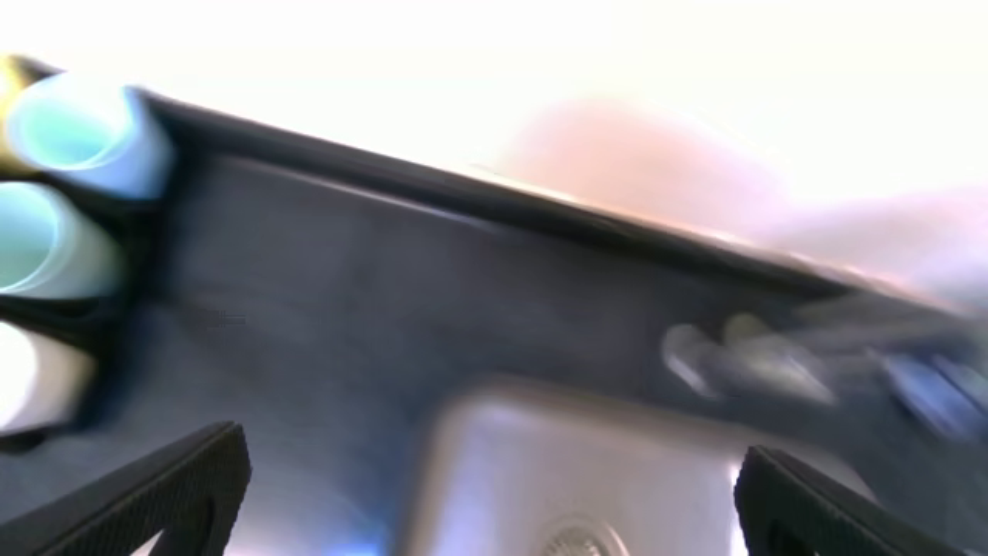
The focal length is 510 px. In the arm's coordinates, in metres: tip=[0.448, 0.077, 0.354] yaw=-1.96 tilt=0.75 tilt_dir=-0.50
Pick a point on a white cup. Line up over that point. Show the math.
White cup: at (47, 371)
Where the gripper would land: (452, 420)
Offset right in the image: about -0.271 m
Offset up in the image: about 0.025 m
Image right, in the arm's axes = (cos(yaw), sin(yaw)) = (cos(-1.96), sin(-1.96)) = (-0.379, -0.925)
Image up, in the arm's axes = (-sin(yaw), cos(yaw)) = (0.925, -0.379)
Move = offset right * image right + offset up * image up = -0.271 * (-0.379, -0.925) + 0.025 * (0.925, -0.379) = (0.126, 0.241) m
New position = tip + move = (0.448, 0.077) + (0.126, 0.241) = (0.574, 0.318) m
Distance to move = sqrt(0.126^2 + 0.241^2) = 0.272 m
Lined up before moving (within 0.02 m)? 0.272 >= 0.02, so no
